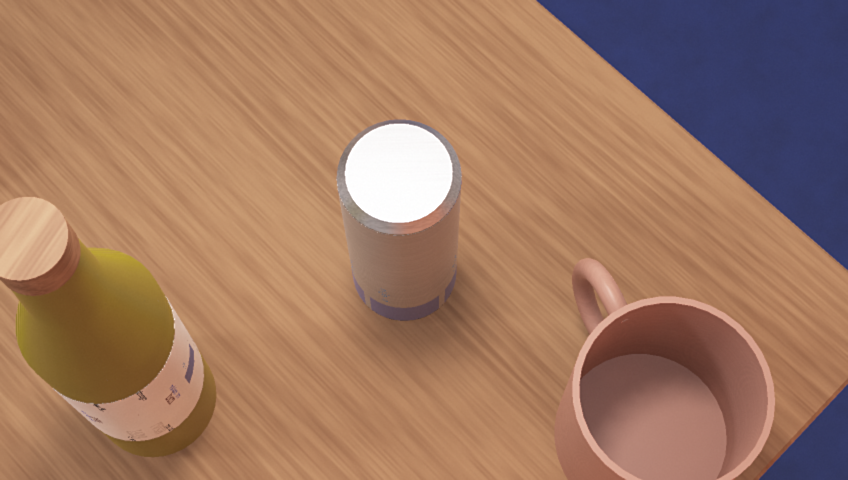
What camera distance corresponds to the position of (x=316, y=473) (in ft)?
2.14

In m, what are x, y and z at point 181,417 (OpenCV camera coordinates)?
(-0.112, 0.082, 0.615)

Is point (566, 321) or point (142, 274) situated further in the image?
point (566, 321)

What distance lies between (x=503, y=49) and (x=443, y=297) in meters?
0.15

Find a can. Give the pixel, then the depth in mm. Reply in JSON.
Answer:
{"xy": [401, 217], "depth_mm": 554}

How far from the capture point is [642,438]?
65.3 cm

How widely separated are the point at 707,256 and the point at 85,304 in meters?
0.34

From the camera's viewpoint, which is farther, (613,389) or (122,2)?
(122,2)

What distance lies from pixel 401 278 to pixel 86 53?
0.24 meters

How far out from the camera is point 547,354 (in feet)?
2.21

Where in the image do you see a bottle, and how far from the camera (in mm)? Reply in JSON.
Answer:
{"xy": [103, 333], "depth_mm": 504}

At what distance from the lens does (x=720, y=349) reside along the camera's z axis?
2.014 ft

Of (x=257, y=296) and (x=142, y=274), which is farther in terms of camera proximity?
(x=257, y=296)

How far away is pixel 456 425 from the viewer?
2.165ft

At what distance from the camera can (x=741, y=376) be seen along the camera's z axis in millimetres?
608

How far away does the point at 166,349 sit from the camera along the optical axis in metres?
0.55

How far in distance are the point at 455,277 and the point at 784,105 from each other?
0.97m

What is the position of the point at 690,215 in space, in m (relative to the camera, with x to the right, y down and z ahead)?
(0.139, -0.013, 0.697)

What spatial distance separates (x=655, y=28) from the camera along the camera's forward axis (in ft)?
5.18
